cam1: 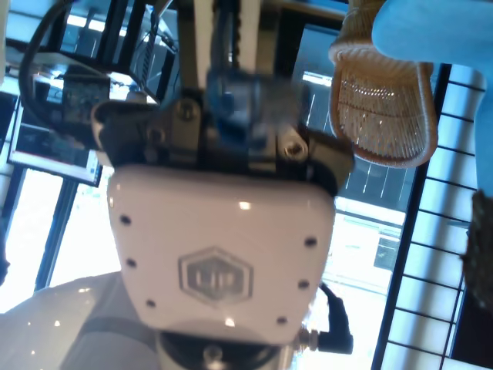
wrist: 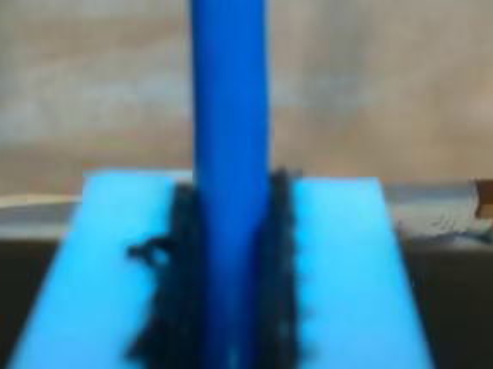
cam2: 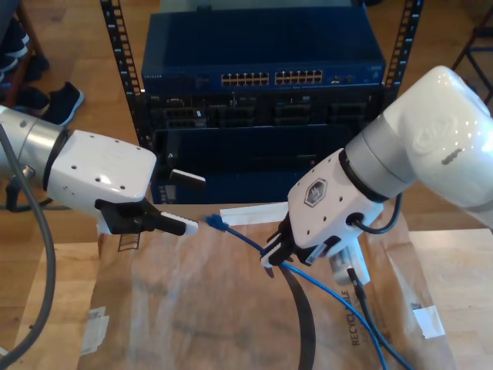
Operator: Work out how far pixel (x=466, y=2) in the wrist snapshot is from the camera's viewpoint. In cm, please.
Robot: 32.3
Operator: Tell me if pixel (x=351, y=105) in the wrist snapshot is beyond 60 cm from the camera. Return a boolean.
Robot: False
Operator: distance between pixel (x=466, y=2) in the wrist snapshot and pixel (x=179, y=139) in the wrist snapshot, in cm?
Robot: 10.6
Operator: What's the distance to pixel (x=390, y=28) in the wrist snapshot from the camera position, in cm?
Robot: 32.8
